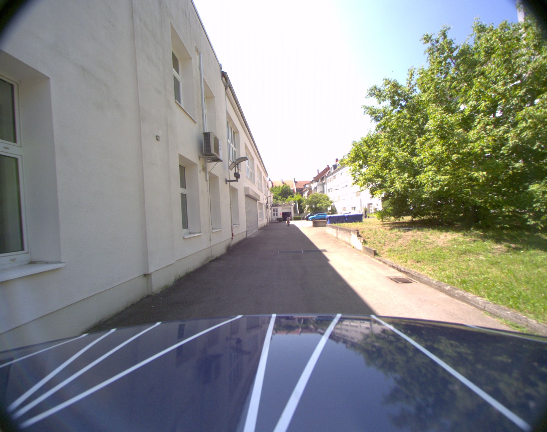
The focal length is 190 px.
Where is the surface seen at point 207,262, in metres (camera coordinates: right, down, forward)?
(-2.36, 1.54, 6.71)

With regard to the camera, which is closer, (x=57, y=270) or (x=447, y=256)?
(x=57, y=270)

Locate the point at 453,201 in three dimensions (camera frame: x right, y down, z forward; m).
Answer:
(5.62, -0.53, 6.04)

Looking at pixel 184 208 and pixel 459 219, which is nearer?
pixel 184 208

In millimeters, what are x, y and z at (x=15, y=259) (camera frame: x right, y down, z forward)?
(-3071, 494, 2280)

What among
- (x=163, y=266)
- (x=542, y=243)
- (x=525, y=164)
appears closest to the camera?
(x=163, y=266)

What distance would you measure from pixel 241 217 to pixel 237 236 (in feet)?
5.60

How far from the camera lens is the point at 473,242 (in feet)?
20.3

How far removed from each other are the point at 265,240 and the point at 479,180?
1006 cm

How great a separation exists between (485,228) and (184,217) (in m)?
10.1

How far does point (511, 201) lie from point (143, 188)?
1116cm

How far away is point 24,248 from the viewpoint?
7.54ft

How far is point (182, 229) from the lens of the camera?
6327mm

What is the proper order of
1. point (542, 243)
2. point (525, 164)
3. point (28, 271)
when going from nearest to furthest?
point (28, 271) < point (542, 243) < point (525, 164)

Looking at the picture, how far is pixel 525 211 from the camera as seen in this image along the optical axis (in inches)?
224

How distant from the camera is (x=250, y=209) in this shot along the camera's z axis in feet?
53.6

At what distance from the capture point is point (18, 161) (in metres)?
2.30

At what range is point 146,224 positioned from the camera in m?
3.77

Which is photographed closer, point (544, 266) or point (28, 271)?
point (28, 271)

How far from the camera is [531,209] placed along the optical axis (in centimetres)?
572

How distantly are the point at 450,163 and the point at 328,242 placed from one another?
7469mm

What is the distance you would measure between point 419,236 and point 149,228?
908 cm

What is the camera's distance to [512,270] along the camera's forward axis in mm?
4441
